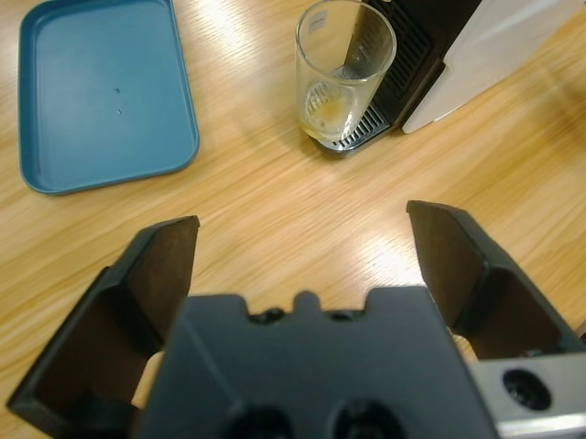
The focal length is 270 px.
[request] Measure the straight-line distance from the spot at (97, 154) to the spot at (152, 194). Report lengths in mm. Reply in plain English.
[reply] The real-world distance between the spot at (97, 154) and the spot at (152, 194) is approximately 69 millimetres.
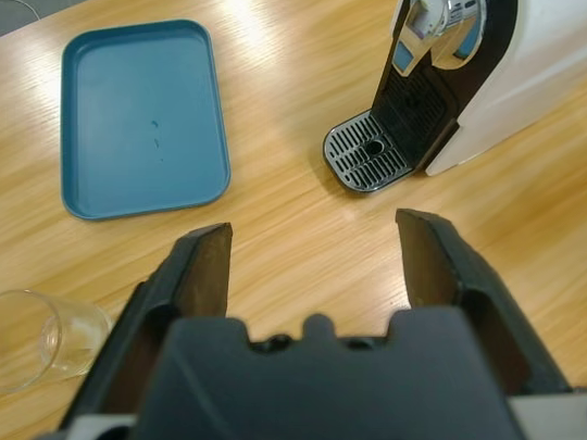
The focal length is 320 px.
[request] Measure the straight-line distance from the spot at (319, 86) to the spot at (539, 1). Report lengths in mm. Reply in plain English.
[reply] The real-world distance between the spot at (319, 86) and the spot at (539, 1) is approximately 249 millimetres.
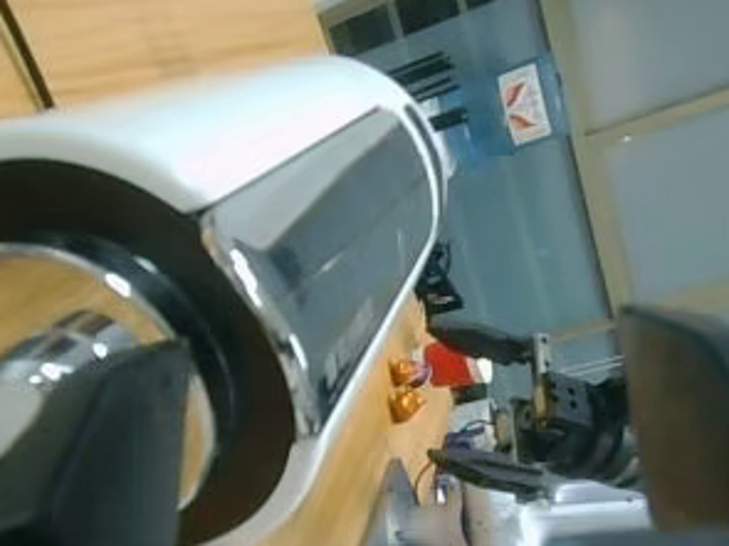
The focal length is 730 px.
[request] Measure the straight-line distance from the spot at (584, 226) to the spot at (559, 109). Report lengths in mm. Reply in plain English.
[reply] The real-world distance between the spot at (584, 226) and the spot at (559, 109) is approximately 371 millimetres.
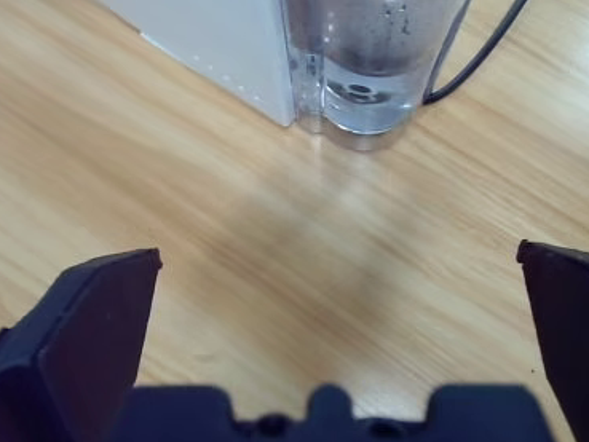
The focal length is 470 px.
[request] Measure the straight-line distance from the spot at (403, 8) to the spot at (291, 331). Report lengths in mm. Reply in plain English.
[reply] The real-world distance between the spot at (403, 8) and the spot at (291, 331) is approximately 187 millimetres.
